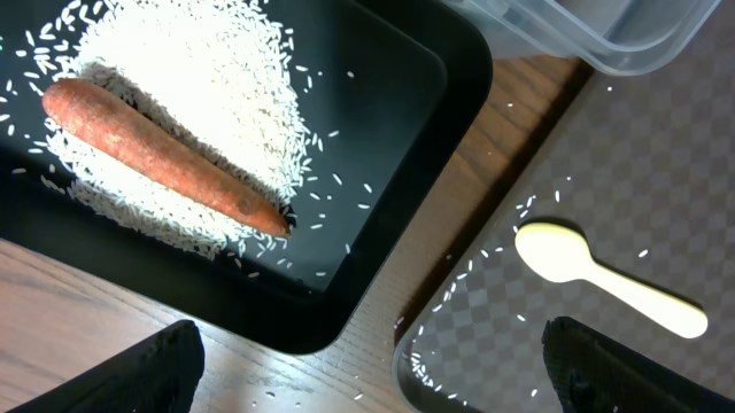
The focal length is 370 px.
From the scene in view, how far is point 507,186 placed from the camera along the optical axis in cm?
22.7

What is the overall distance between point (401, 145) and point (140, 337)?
0.677ft

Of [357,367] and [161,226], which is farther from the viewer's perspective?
[357,367]

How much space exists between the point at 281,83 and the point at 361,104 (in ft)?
0.142

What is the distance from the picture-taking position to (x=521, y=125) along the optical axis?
0.216 metres

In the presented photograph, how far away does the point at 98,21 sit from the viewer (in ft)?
0.594

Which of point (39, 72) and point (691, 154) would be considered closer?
point (39, 72)

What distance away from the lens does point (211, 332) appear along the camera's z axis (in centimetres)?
24.0

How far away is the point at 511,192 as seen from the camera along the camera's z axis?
0.224 meters

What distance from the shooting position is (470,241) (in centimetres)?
23.5

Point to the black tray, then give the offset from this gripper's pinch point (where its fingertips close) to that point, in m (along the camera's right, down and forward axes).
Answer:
[385, 224], offset (0.009, -0.024, 0.114)

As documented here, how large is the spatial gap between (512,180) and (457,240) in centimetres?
4.9

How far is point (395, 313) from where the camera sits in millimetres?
247

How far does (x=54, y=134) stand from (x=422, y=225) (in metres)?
0.207

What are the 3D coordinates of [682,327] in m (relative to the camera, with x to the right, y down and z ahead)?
(0.223, 0.086, 0.263)

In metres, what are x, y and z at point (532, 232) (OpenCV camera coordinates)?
(0.101, 0.016, 0.232)

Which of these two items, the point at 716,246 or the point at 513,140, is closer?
the point at 513,140

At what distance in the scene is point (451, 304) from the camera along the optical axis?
9.59 inches
